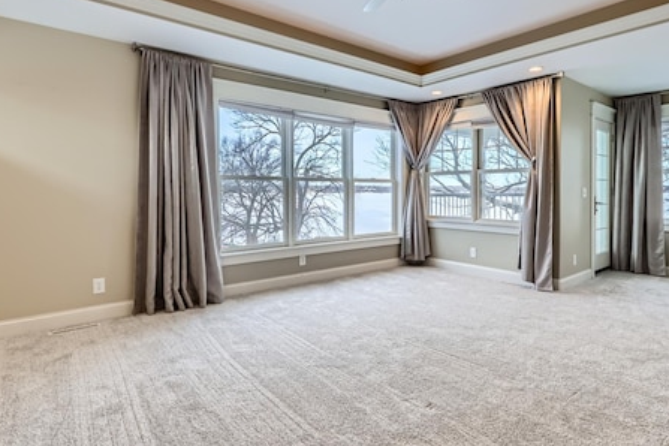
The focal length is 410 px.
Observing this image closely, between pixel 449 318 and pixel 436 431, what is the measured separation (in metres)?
1.77

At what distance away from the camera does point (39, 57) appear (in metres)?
3.37

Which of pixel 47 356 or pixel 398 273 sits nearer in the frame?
pixel 47 356

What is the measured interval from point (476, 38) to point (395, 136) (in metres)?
2.10

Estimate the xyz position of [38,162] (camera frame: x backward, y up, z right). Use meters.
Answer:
(-3.44, 0.50, -2.35)

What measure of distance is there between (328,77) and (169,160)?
6.44 feet

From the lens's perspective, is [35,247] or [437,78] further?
[437,78]

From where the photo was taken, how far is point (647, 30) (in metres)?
3.00

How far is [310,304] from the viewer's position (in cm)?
417

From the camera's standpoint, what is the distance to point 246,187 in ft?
15.3

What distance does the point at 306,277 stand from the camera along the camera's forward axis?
5.08 m

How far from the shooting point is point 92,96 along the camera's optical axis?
3.61 meters

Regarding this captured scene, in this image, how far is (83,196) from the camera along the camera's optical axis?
12.0ft

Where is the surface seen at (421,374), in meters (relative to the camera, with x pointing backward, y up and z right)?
(-2.63, -0.94, 0.56)

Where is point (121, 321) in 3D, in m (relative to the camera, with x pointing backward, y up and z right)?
(-3.74, -0.82, -1.80)

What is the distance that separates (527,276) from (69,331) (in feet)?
14.8

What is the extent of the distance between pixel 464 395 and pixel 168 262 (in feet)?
9.19

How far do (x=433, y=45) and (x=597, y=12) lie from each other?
5.13 feet

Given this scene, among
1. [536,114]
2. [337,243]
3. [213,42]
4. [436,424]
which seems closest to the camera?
[436,424]

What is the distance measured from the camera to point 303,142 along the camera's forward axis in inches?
197

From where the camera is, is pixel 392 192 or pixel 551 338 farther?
pixel 392 192

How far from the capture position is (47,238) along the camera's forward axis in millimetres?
3525

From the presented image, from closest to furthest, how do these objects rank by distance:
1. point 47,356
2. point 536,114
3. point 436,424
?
point 436,424 < point 47,356 < point 536,114
